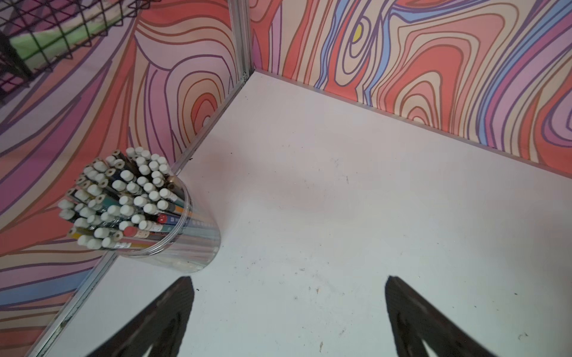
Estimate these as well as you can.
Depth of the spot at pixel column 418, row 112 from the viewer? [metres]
0.500 m
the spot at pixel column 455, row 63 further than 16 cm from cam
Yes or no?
yes
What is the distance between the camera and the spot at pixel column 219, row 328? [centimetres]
27.6 cm
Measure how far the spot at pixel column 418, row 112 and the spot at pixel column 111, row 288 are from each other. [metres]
0.692 m
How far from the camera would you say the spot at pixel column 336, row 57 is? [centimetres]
48.0 cm
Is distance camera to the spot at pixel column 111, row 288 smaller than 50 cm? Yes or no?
yes
